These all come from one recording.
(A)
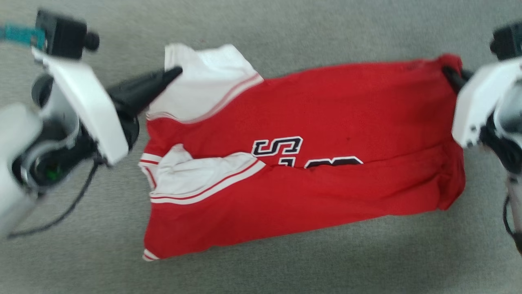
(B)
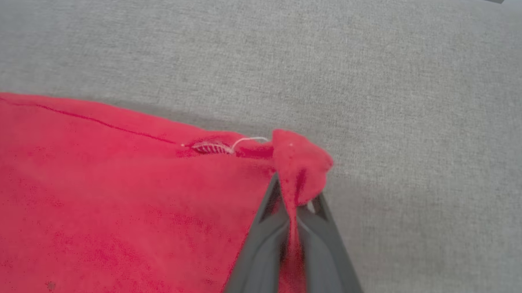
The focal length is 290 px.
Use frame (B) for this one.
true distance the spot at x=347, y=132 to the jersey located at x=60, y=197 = 18.0 cm
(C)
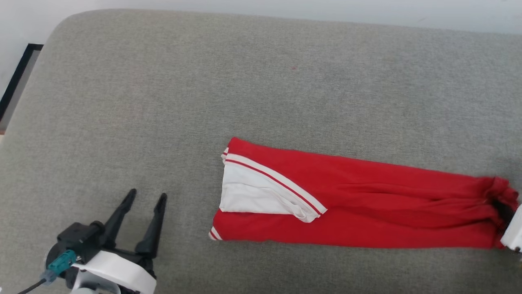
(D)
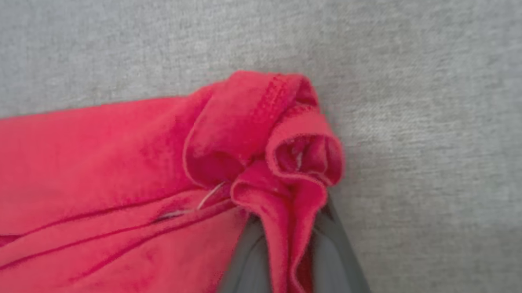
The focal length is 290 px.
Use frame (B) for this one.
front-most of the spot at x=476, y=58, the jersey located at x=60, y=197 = the jersey located at x=60, y=197
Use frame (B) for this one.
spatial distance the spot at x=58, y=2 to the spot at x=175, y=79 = 13.9 cm
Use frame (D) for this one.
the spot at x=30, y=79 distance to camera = 13.1 cm
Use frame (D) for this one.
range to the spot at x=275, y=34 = 9.8 cm
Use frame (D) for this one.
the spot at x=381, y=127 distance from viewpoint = 8.8 cm
